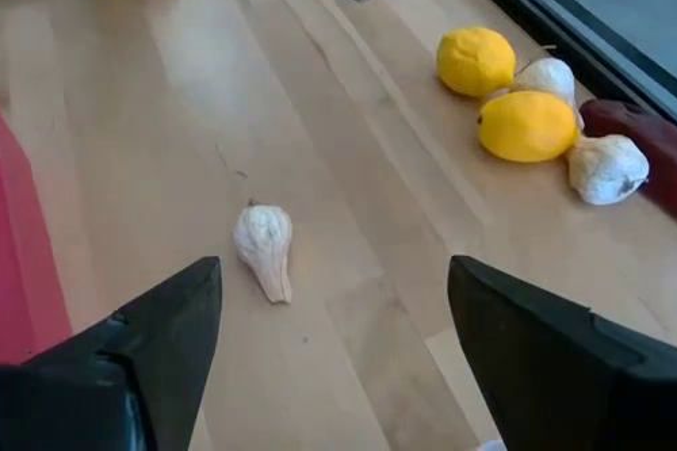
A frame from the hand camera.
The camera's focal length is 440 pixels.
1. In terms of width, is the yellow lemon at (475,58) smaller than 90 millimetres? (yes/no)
yes
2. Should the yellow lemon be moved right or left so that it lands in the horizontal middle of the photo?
left
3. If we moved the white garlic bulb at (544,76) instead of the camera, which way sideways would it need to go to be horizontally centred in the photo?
left
